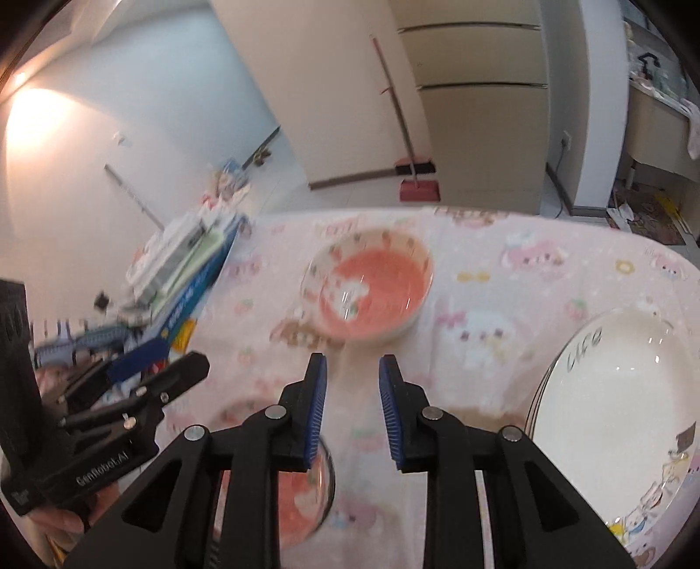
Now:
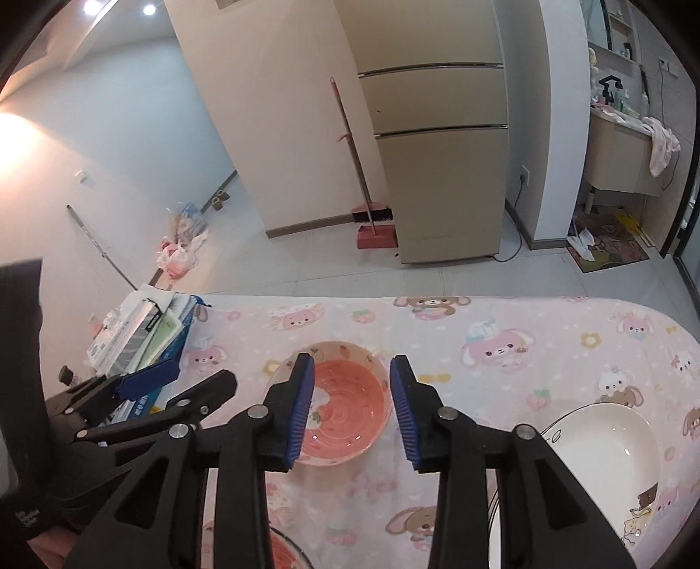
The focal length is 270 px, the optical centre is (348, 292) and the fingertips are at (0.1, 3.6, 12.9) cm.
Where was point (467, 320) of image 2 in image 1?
[504, 231]
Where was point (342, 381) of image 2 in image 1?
[381, 274]
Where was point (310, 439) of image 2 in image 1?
[348, 328]
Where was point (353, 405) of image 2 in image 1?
[391, 295]
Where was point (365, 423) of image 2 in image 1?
[403, 311]
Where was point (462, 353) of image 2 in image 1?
[501, 258]
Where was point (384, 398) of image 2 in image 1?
[424, 280]
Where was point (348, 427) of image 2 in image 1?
[386, 316]
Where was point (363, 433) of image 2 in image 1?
[402, 318]
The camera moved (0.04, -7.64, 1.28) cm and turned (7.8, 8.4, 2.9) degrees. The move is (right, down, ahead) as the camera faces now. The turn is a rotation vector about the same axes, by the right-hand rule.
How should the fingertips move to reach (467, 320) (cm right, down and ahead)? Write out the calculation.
Same point in image 1: (504, 231)
Lens distortion: too large to triangulate
Depth by eye ≈ 30.2 cm
Right of the camera ≈ 14.3 cm
Down from the camera ≈ 3.4 cm
From the fingertips = (right, down, depth) - fingertips = (14.3, 3.4, 30.2) - (0.1, 3.6, 12.9) = (14.2, -0.2, 17.3) cm
Between the fingers? no
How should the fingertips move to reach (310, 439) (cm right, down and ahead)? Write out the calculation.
Same point in image 1: (348, 328)
Lens distortion: too large to triangulate
Depth by eye ≈ 24.5 cm
Right of the camera ≈ -3.9 cm
Down from the camera ≈ 15.1 cm
From the fingertips = (right, down, depth) - fingertips = (-3.9, 15.1, 24.5) - (0.1, 3.6, 12.9) = (-4.0, 11.5, 11.6) cm
Between the fingers? no
